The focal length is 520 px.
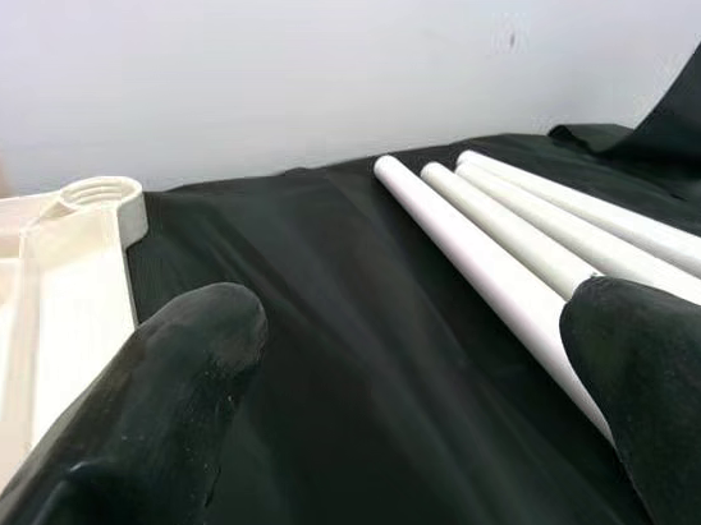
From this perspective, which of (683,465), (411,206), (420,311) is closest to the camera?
(683,465)

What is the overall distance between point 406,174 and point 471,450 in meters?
0.29

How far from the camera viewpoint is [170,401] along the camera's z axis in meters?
0.06

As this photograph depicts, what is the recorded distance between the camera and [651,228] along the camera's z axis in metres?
0.36

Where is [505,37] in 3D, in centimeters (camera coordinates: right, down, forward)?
(19.8, -28.6, 65.3)

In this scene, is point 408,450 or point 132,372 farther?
point 408,450

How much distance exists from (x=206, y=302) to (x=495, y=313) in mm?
252

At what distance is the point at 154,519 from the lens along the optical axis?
6.0cm

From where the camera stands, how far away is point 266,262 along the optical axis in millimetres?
349

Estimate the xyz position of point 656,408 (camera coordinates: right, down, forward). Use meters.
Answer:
(0.043, 0.020, 0.069)

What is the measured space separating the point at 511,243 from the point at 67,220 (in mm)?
301

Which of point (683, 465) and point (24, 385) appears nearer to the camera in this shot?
point (683, 465)

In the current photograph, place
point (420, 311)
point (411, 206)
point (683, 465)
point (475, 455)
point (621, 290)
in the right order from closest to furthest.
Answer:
point (683, 465)
point (621, 290)
point (475, 455)
point (420, 311)
point (411, 206)

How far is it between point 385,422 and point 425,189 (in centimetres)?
24.4

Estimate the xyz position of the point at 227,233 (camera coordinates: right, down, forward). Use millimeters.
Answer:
(-92, -22, 389)

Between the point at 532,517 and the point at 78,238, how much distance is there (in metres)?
0.31

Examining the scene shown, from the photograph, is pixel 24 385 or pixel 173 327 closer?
pixel 173 327

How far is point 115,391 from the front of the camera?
6.3 centimetres

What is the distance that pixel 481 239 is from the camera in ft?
1.15

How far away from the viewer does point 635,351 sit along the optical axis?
7.5 cm

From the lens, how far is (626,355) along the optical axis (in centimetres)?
7.7

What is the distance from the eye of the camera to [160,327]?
0.248ft

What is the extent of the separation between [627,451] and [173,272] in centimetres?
31.2
